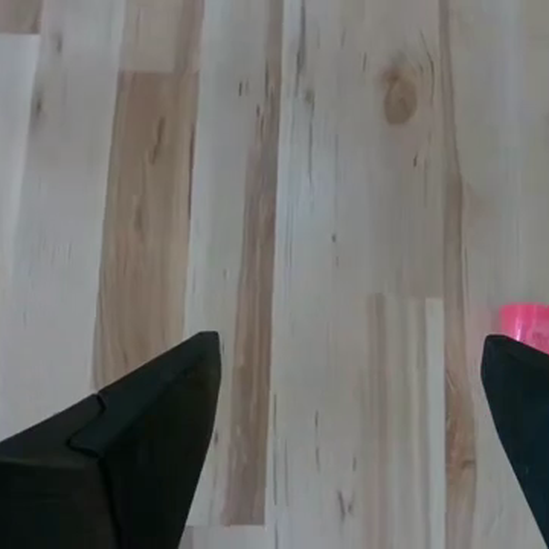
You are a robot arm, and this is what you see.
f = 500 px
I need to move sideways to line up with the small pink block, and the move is 9.3 cm to the right.
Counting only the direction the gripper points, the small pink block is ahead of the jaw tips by 10.8 cm.
